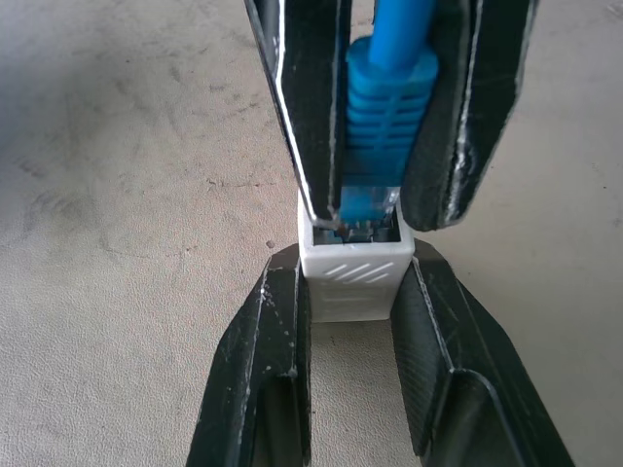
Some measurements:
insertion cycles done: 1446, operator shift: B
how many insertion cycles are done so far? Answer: 1446 insertion cycles are done so far.
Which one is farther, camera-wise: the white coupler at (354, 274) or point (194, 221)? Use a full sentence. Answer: Between the white coupler at (354, 274) and point (194, 221), the more distant from the lens is point (194, 221).
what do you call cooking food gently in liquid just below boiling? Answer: Simmering
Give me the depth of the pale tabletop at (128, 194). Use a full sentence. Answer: The distance from the camera to the pale tabletop at (128, 194) is 11.7 centimetres.
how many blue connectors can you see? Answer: Just one
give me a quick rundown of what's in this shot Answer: Black gripper fingers hold a blue cable connector at the opening of a small white block, which sits between another pair of black fingers over a pale, scuffed surface.
